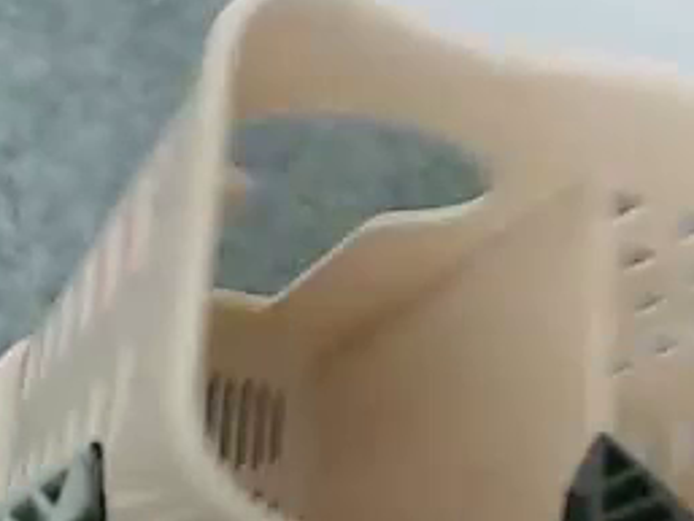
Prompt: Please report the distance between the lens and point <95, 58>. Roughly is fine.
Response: approx. 14 in

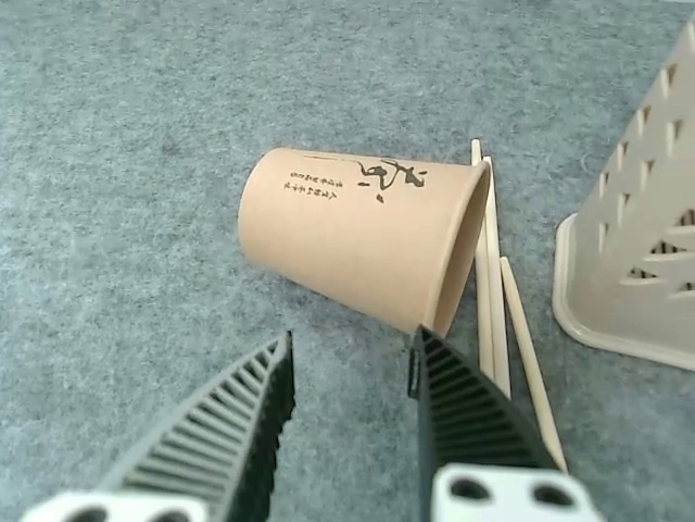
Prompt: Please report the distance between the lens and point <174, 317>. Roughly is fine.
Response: approx. 9 in

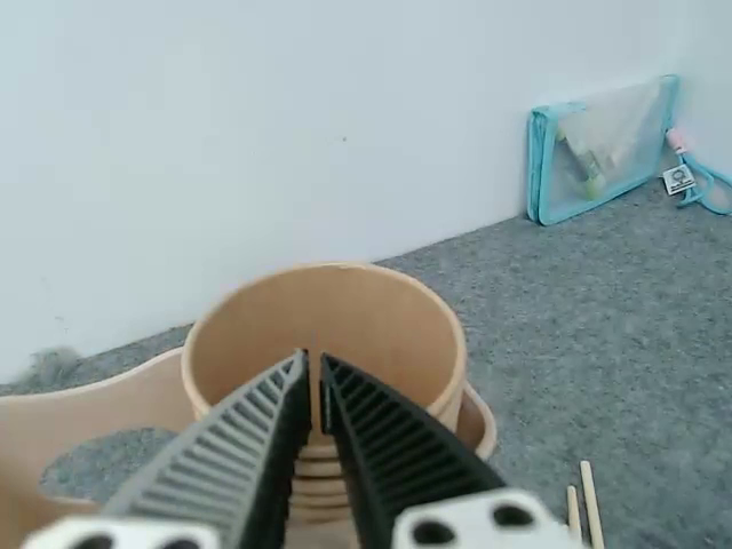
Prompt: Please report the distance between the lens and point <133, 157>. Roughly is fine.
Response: approx. 15 in

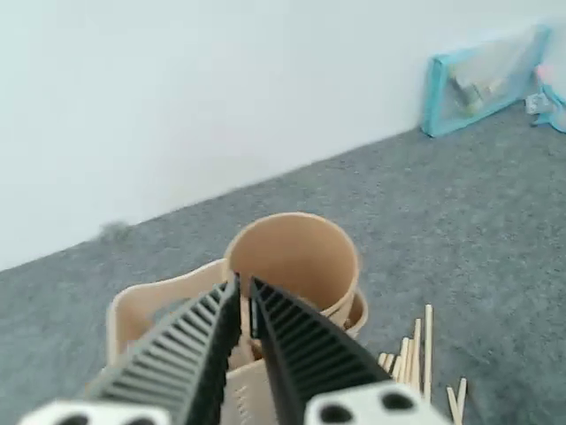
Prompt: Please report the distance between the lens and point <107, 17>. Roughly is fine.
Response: approx. 14 in

